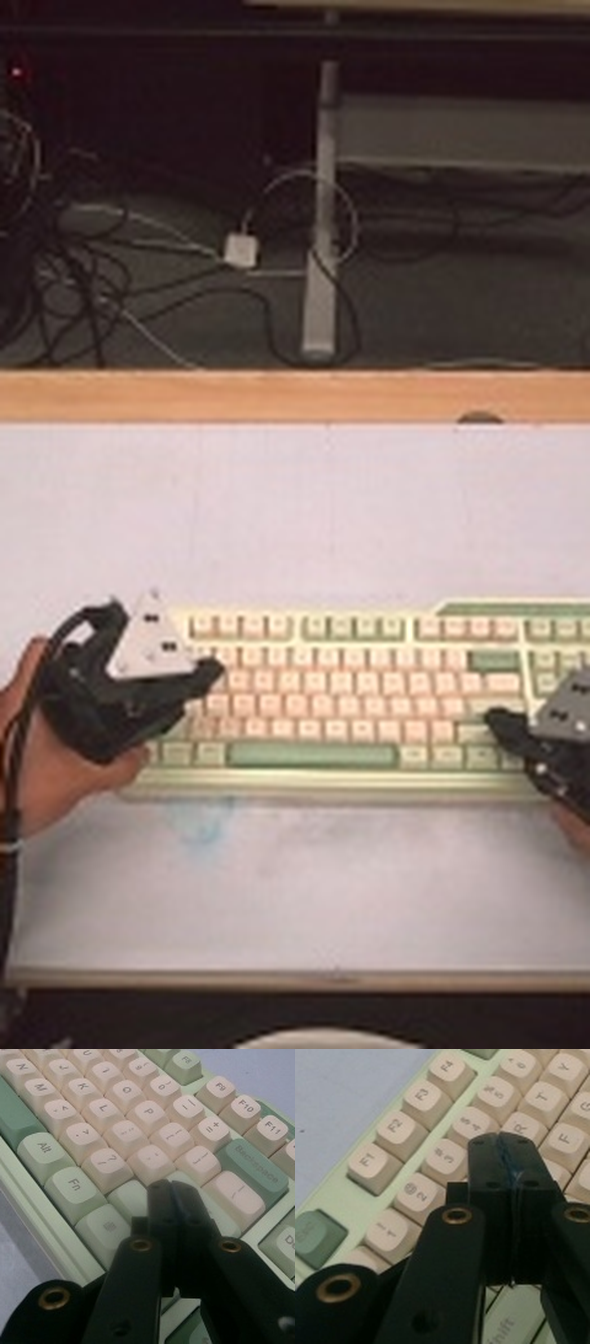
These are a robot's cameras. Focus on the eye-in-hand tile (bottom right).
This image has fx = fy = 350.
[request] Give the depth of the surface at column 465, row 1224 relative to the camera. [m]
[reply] Roughly 0.076 meters.
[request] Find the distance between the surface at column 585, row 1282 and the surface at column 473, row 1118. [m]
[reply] approx 0.102 meters
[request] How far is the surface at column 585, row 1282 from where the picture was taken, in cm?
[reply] Approximately 6.0 centimeters.
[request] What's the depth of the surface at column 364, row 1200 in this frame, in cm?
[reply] 15.4 centimeters, roughly.
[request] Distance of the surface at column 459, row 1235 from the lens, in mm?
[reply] The depth is 73 millimeters.
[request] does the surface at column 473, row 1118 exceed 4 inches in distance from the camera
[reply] yes
